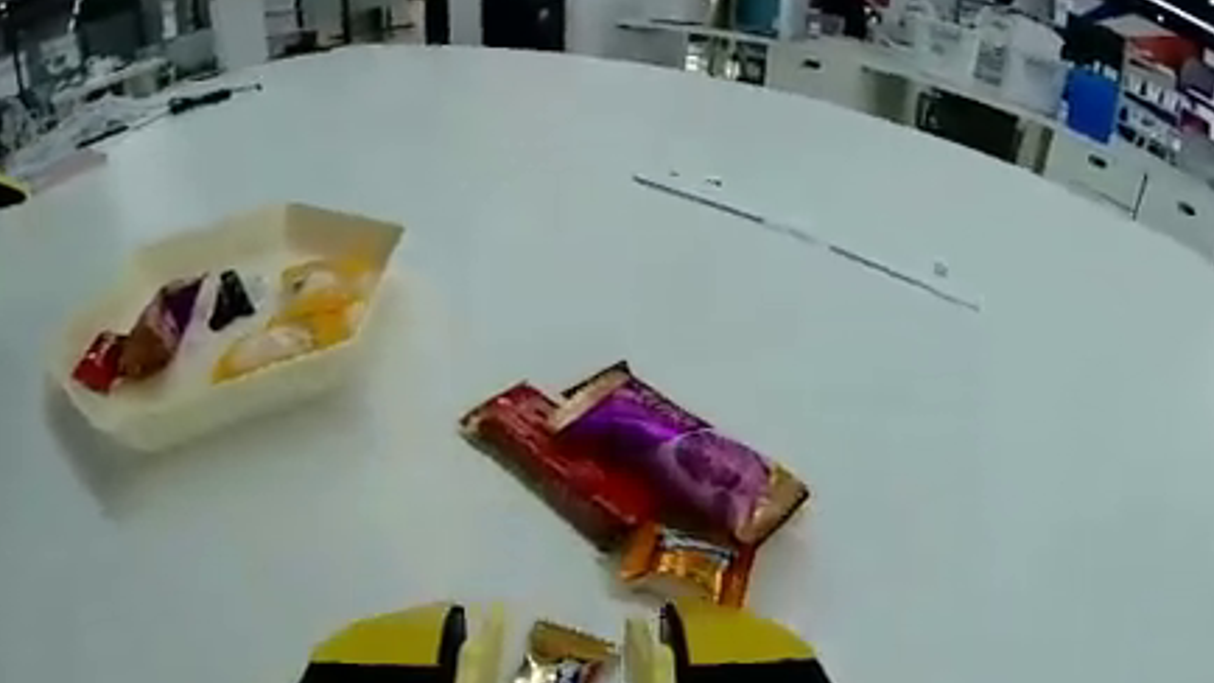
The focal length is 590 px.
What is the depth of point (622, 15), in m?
2.765
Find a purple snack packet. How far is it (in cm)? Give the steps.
Position in the image: (616, 418)
Edge pixels: (657, 489), (702, 421)
Span in the image = √((702 − 657)² + (489 − 421)²) = 82 px
Real span ≈ 2.7 cm
Distance from the camera = focal length × real span / span in the image = 590 × 2.7 / 82 = 19.4 cm
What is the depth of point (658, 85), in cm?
88.8
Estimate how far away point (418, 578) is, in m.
0.175
